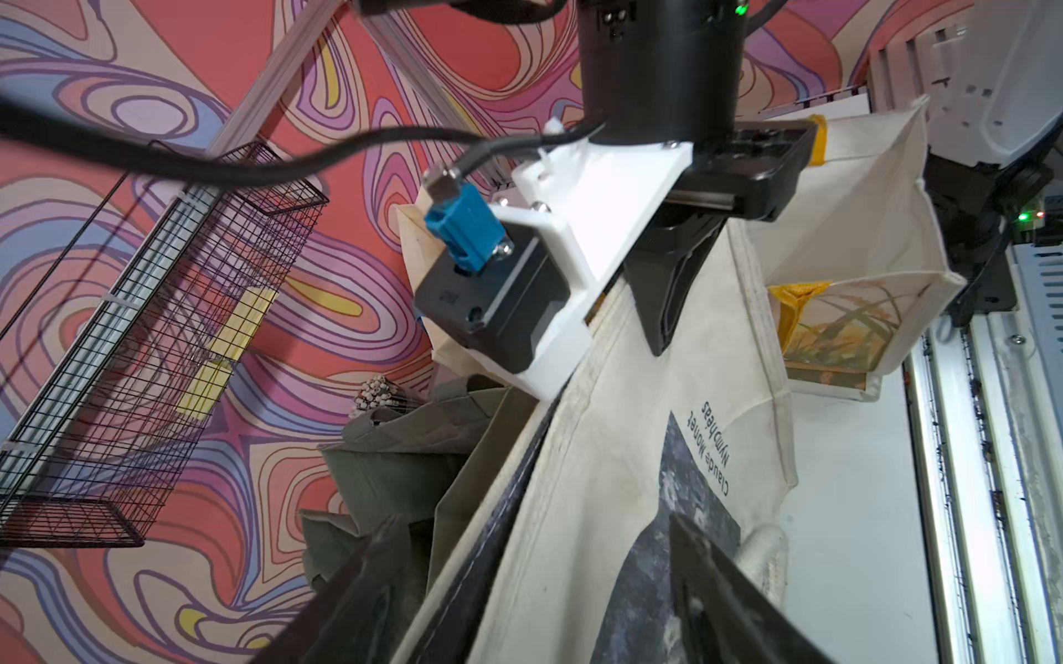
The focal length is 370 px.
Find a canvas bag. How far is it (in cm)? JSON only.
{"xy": [861, 282], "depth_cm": 25.4}
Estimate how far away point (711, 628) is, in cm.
7.3
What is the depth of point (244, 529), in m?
0.531
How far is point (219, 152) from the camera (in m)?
0.488
